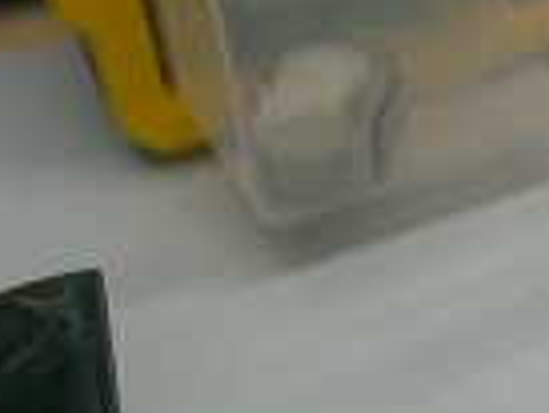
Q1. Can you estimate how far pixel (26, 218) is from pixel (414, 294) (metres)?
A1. Looks like 0.134 metres.

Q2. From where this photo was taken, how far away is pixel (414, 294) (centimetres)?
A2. Close to 24.5 centimetres.

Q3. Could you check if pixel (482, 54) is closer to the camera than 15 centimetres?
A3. no

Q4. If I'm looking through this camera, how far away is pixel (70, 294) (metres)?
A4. Roughly 0.085 metres.

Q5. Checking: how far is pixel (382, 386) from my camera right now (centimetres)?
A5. That's 21.9 centimetres.

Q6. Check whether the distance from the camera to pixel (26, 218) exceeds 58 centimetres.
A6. no

